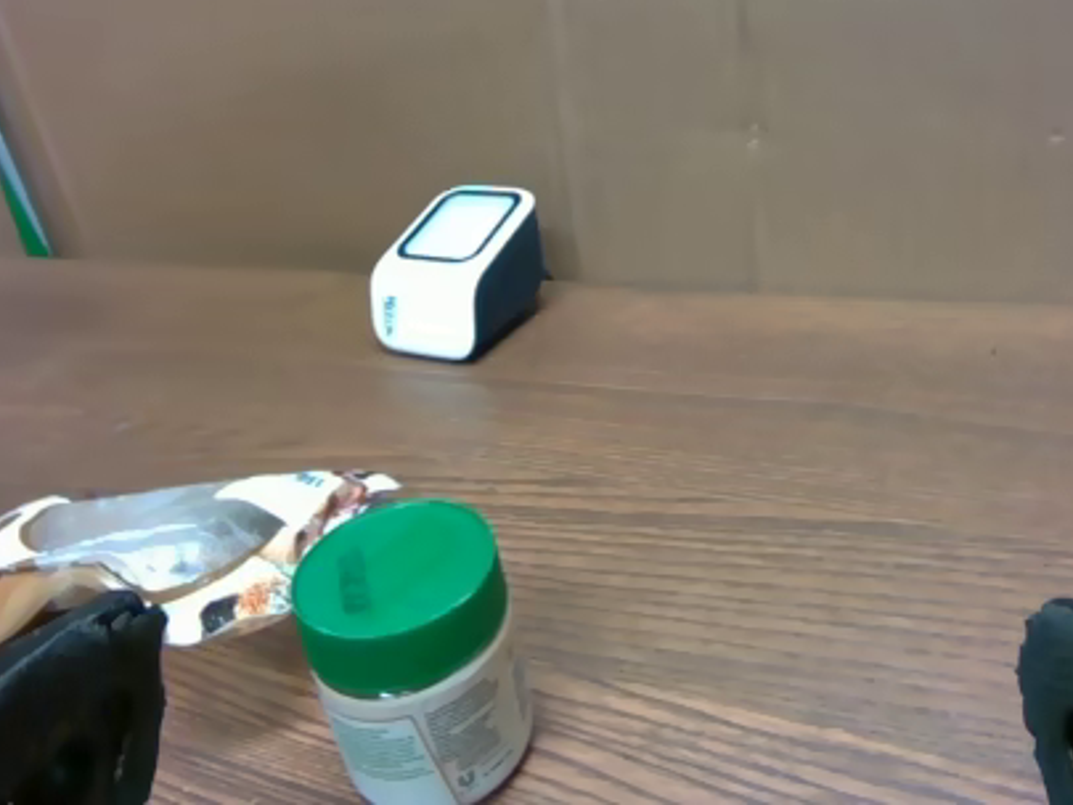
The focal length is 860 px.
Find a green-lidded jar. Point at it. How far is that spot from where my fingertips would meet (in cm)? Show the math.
Where the fingertips would meet: pixel (610, 640), depth ≈ 9.5 cm
Green-lidded jar: pixel (398, 589), depth ≈ 26.4 cm
Ahead = object depth - fingertip depth = 26.4 - 9.5 = 16.9 cm
Right of the fingertips ≈ -6.5 cm
Down from the fingertips ≈ 4.6 cm
Straight-line distance = √(ahead² + right² + down²) = √(16.9² + (-6.5)² + 4.6²) = 18.7 cm
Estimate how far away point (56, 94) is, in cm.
89.0
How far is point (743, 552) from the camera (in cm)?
38.6
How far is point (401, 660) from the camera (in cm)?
25.0
